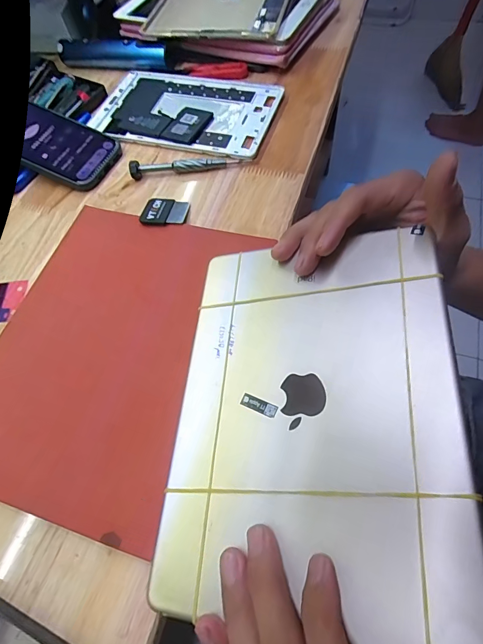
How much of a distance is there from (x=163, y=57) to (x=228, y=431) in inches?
17.63

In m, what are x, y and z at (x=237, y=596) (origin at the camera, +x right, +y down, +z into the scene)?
(-0.002, 0.131, 0.173)

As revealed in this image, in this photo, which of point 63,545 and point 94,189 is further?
point 94,189

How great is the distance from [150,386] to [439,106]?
160.3 centimetres

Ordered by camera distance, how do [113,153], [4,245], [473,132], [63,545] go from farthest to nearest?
[473,132]
[113,153]
[4,245]
[63,545]

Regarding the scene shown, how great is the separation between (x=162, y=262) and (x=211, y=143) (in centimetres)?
15.8

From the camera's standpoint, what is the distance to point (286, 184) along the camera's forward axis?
13.86 inches

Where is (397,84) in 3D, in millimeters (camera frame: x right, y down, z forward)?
(599, -912, 1389)

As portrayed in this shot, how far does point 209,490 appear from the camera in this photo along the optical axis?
212mm

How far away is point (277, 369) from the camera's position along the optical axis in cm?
23.4

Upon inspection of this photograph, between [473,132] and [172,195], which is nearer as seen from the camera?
[172,195]

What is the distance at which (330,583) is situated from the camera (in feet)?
0.53

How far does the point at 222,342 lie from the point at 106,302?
0.357ft

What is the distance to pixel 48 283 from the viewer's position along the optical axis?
1.026 ft

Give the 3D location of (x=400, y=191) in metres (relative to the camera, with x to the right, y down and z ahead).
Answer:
(0.107, -0.088, 0.243)

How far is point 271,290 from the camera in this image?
26.4 centimetres

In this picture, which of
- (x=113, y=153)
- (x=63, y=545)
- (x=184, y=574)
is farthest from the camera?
(x=113, y=153)

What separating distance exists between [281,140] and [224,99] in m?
0.09

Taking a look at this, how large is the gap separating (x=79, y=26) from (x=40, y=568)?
592mm

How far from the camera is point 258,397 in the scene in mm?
229

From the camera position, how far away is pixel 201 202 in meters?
0.35

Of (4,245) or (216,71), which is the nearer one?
(4,245)

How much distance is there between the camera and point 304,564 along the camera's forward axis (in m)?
0.18
